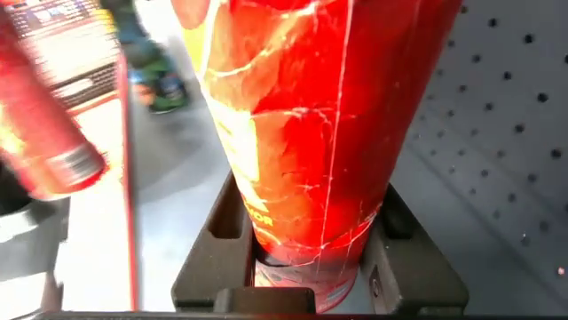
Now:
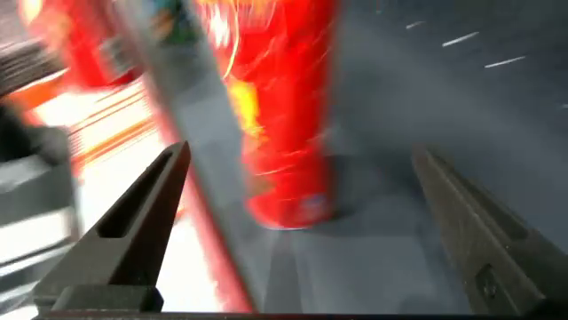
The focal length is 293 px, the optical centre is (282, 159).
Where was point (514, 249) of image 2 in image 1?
on the gripper
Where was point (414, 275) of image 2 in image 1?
out of view
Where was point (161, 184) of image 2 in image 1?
on the gripper
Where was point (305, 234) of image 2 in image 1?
out of view
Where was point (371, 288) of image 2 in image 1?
out of view
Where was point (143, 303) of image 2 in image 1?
on the gripper
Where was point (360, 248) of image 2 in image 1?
out of view
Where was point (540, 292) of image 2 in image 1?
on the gripper
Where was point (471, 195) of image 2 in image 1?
on the gripper
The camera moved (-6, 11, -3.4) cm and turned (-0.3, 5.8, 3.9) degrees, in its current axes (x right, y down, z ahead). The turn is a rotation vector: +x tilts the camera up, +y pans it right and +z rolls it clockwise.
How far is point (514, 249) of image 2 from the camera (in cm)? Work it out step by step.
Same point in image 1: it moves with the camera, so can't triangulate
Estimated depth ≈ 7.3 cm
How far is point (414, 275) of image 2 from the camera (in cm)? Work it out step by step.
Same point in image 1: out of view, so can't triangulate
Estimated depth ≈ 20.5 cm
